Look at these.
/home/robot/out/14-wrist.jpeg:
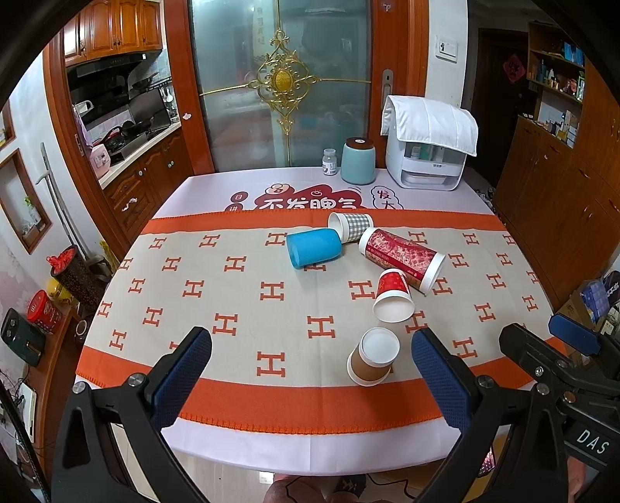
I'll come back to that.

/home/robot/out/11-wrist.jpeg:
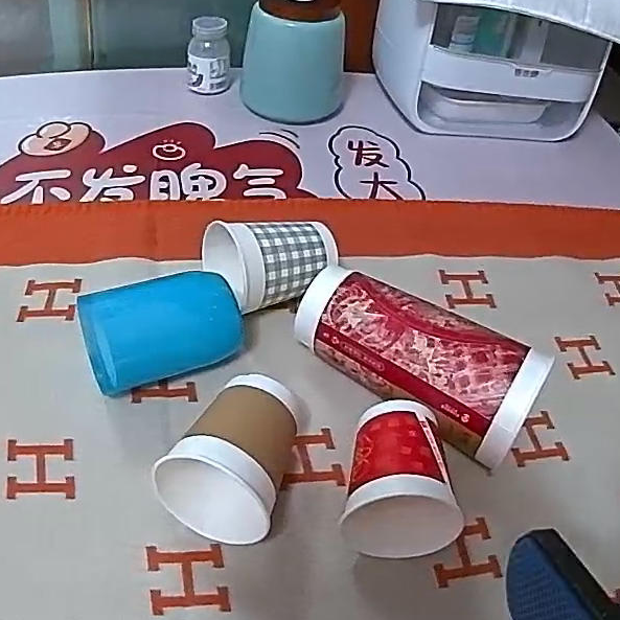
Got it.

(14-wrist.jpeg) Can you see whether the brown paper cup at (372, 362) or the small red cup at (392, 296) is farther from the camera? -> The small red cup.
